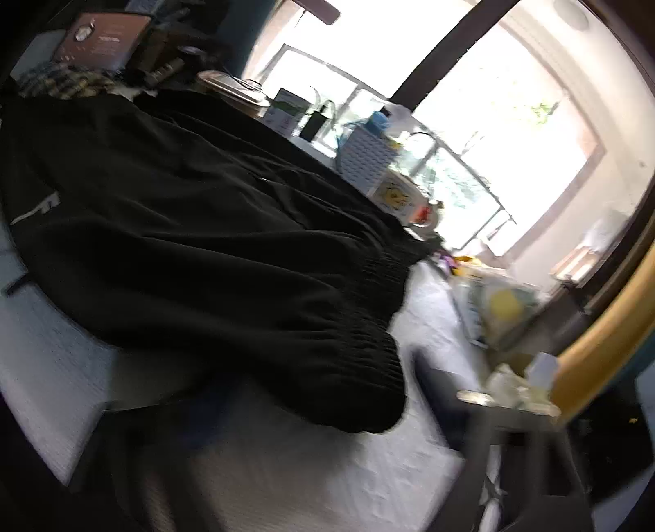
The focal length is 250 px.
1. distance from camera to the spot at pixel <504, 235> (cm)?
approx. 176.6 centimetres
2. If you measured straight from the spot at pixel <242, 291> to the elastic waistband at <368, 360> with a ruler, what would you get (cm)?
approx. 7.2 centimetres
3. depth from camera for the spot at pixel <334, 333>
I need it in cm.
approx. 12.5 centimetres
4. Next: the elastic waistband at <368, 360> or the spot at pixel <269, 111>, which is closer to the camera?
the elastic waistband at <368, 360>
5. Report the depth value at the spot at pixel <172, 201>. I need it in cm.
approx. 14.4 centimetres
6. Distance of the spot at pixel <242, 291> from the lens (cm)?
approx. 12.5 centimetres
